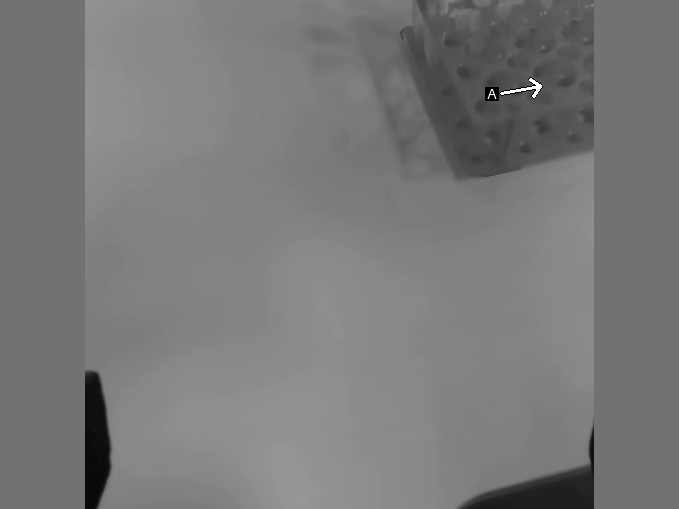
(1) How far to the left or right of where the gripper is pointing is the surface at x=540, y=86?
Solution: right: 14.7cm
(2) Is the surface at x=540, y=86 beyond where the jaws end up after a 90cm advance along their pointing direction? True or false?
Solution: false
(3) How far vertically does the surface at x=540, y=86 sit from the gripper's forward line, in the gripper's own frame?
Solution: up: 0.7cm
